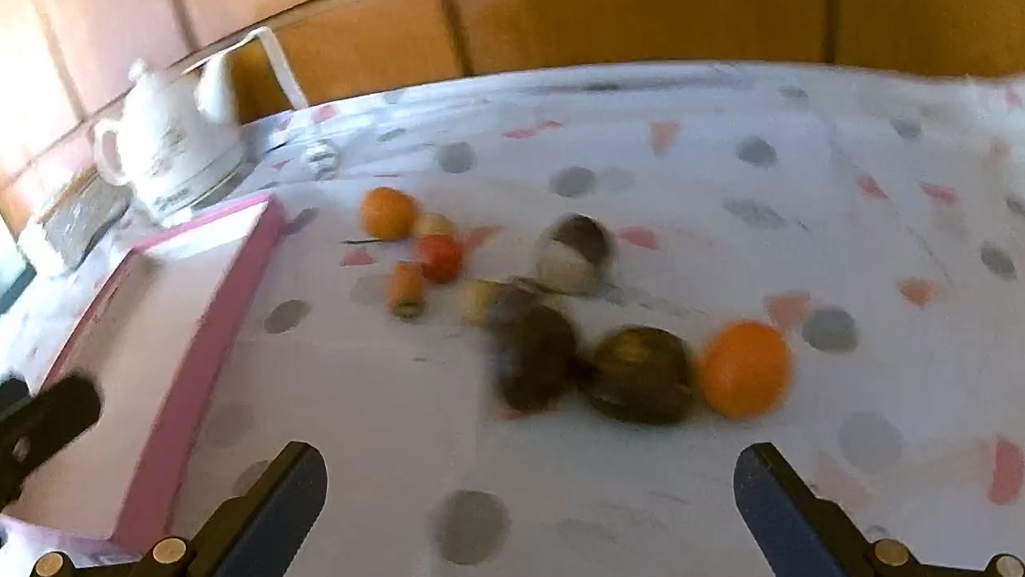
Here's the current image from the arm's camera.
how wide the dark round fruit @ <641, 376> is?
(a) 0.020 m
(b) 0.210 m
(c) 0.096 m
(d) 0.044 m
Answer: d
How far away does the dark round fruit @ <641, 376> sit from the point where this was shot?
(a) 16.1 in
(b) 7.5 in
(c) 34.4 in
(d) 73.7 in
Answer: b
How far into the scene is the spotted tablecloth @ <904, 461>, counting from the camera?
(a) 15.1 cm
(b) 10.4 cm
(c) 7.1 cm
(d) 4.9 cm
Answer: a
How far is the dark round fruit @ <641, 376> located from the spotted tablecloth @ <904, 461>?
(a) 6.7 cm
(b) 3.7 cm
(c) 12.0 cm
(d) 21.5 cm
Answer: c
